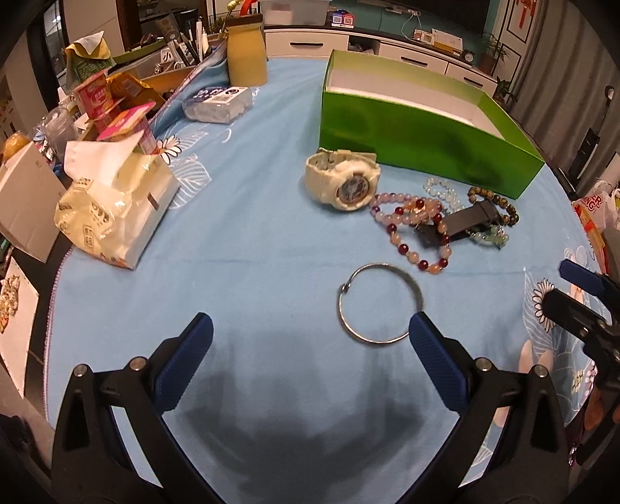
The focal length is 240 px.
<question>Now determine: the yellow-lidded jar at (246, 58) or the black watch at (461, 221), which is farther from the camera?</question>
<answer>yellow-lidded jar</answer>
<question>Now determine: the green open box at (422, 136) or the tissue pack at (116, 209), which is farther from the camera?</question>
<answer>green open box</answer>
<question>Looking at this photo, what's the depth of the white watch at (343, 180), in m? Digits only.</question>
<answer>0.170</answer>
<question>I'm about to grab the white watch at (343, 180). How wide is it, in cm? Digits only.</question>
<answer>6.1</answer>
